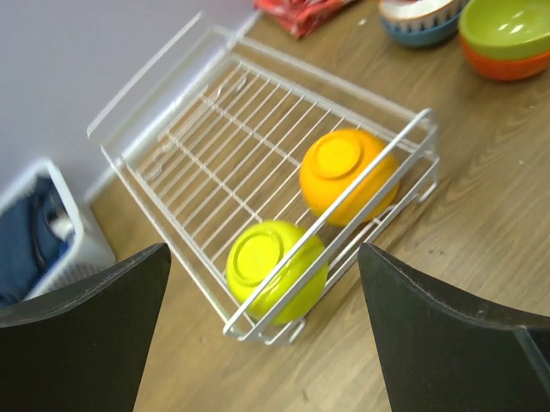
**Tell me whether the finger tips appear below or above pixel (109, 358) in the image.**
above

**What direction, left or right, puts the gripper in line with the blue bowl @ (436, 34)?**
right

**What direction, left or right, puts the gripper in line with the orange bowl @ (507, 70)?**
right

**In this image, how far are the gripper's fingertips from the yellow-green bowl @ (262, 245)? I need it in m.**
0.191 m

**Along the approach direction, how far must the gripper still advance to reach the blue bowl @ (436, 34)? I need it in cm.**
37.4 cm

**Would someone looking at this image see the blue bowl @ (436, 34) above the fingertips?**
yes

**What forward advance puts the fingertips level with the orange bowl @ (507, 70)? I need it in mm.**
270 mm

